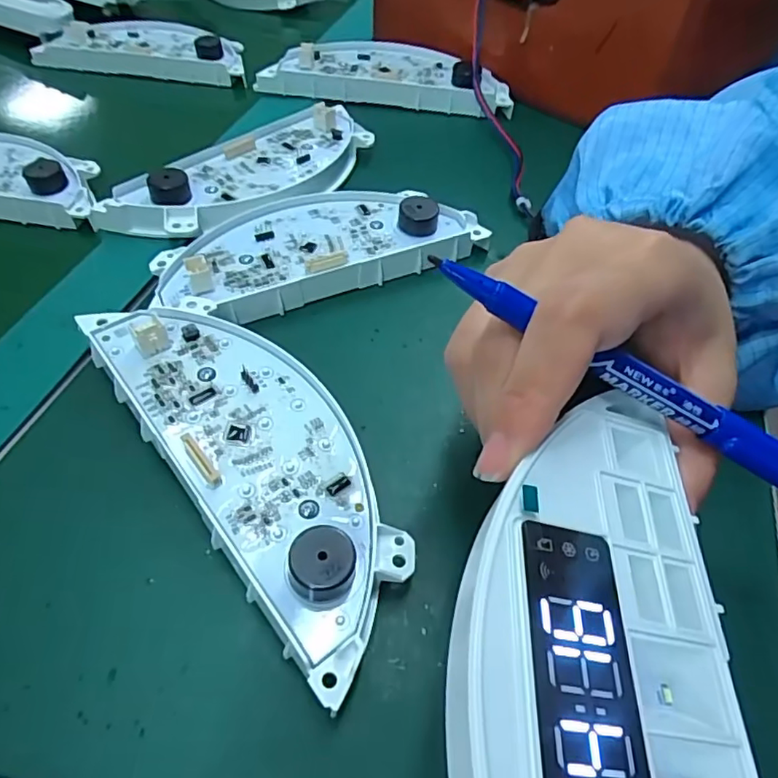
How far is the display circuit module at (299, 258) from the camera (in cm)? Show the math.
Edges: (151, 306), (468, 211)
True span ≈ 17.4 cm
Span in the image = √((468 − 151)² + (306 − 211)²) = 331 px
Focal length ≈ 570 px
Distance from the camera = focal length × true span / span in the image = 570 × 17.4 / 331 = 30.0 cm
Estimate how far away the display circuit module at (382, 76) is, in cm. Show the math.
Edges: (255, 74), (513, 102)
True span ≈ 19.4 cm
Span in the image = √((513 − 255)² + (102 − 74)²) = 260 px
Distance from the camera = focal length × true span / span in the image = 570 × 19.4 / 260 = 42.5 cm
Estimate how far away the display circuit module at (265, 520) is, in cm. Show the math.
Edges: (78, 314), (337, 712)
True span ≈ 18.1 cm
Span in the image = √((337 − 78)² + (712 − 314)²) = 475 px
Distance from the camera = focal length × true span / span in the image = 570 × 18.1 / 475 = 21.7 cm
